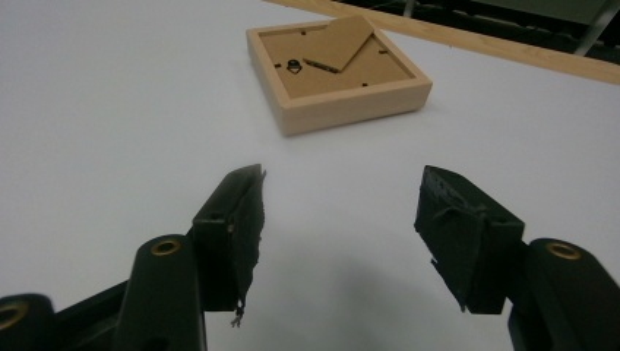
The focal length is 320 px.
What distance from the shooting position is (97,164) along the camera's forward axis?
0.21m

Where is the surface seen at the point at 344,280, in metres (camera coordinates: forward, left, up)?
(0.170, -0.019, -0.056)

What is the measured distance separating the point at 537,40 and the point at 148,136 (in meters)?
2.03

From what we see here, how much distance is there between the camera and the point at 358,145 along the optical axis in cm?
23.8

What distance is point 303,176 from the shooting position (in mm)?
216

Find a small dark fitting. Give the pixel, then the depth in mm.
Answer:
[293,66], 256 mm

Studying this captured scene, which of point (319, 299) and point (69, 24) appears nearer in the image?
point (319, 299)

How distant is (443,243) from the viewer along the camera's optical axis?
0.278 ft

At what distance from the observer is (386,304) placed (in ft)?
0.53

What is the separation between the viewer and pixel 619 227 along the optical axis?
20.0cm

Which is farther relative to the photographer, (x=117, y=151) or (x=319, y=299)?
(x=117, y=151)

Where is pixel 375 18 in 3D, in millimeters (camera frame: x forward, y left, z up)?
(429, -89, 213)

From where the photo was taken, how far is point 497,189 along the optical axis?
21.7cm

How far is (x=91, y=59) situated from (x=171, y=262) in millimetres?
325

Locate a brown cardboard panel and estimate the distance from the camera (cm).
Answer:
(344, 43), 27.5 cm

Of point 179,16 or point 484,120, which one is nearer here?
point 484,120

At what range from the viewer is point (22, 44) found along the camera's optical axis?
31.1 centimetres

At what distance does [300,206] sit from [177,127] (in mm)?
118

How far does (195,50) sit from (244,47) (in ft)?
0.16
